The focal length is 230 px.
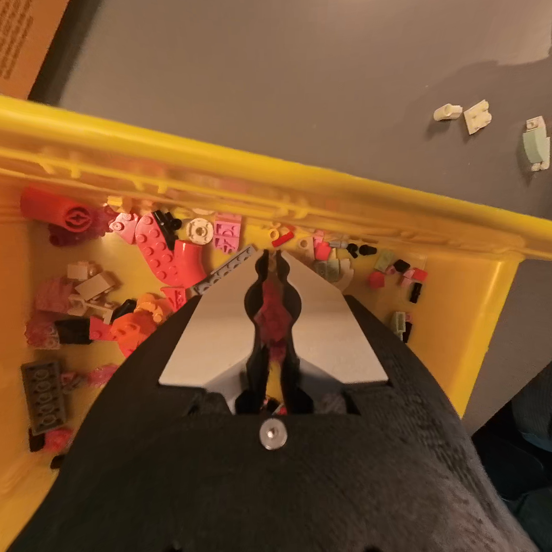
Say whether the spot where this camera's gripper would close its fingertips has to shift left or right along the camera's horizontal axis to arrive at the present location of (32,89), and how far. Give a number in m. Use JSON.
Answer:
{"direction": "left", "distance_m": 0.124}

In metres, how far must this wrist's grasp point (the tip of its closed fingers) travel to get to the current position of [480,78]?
0.187

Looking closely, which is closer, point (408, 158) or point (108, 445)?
point (108, 445)

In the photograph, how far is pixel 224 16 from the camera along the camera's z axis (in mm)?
126

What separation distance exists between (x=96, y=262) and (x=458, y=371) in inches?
9.40

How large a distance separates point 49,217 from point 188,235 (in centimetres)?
6.6

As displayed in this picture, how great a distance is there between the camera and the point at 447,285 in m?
0.164

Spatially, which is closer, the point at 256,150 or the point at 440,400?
the point at 440,400

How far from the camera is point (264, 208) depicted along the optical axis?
3.46 inches

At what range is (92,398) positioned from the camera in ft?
0.513

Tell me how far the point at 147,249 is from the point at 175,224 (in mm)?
22

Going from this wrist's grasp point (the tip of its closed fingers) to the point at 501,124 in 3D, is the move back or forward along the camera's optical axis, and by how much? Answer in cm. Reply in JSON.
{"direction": "forward", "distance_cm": 1.9}

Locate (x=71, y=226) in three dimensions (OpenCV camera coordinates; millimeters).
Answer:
(-108, -26, 123)

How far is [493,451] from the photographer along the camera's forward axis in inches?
14.92

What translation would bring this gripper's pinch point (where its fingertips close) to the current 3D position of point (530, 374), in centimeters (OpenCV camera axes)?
(26.1, 11.6, 8.5)

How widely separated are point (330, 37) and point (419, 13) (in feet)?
0.199

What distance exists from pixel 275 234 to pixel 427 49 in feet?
0.507

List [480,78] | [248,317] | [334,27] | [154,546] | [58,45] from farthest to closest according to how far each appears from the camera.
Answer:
1. [480,78]
2. [334,27]
3. [58,45]
4. [248,317]
5. [154,546]

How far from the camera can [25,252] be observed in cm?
12.9

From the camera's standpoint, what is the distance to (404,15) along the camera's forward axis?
143 millimetres

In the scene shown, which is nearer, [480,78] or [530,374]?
[480,78]

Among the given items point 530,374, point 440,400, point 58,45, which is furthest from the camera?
point 530,374

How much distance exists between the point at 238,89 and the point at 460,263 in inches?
7.05

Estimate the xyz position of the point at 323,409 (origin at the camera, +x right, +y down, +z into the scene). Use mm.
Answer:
(12, 34, 59)

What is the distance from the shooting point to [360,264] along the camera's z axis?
0.172 meters

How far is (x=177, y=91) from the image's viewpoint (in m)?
0.130

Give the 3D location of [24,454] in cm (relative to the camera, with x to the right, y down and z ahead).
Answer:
(-16.0, 11.3, 14.7)
